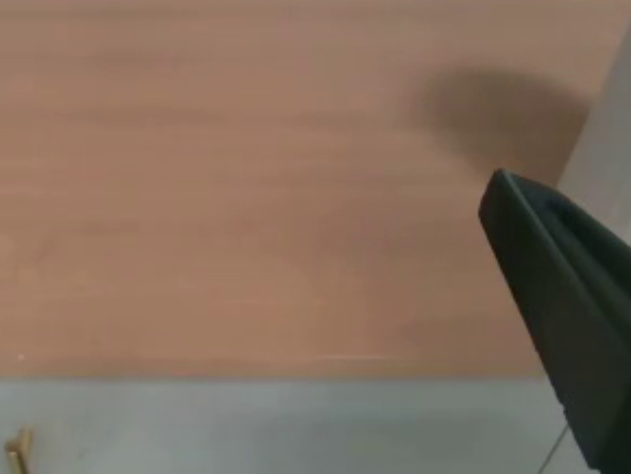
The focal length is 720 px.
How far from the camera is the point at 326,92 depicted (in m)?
0.595

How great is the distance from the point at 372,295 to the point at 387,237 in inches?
2.23

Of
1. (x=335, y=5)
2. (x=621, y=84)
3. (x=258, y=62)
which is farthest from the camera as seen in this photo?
(x=335, y=5)

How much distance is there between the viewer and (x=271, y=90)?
0.588 meters

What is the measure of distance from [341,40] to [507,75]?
149 millimetres

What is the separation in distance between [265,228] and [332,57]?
0.859 ft

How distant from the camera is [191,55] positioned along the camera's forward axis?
0.625 meters

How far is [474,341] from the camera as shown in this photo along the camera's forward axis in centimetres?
39.6

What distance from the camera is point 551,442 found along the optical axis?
473 mm

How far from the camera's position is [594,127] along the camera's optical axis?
17.95 inches

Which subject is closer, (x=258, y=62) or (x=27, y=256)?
(x=27, y=256)

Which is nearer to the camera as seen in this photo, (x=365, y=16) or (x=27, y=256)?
(x=27, y=256)

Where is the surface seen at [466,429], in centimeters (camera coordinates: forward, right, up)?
(44.9, 8.6, -11.4)

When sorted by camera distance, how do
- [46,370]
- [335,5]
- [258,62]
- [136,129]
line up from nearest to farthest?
[46,370], [136,129], [258,62], [335,5]

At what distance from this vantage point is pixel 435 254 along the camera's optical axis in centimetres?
44.8

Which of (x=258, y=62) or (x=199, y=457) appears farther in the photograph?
(x=258, y=62)

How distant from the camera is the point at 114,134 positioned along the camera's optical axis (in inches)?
19.93

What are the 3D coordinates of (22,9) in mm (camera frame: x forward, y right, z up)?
(668, -292, 229)

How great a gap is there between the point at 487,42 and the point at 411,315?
0.401 metres

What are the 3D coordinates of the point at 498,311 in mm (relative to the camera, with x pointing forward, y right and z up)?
(416, 97, -40)

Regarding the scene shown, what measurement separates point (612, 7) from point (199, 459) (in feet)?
2.087

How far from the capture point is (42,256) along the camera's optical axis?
39.6 cm

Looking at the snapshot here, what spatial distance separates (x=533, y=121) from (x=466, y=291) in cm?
22.4
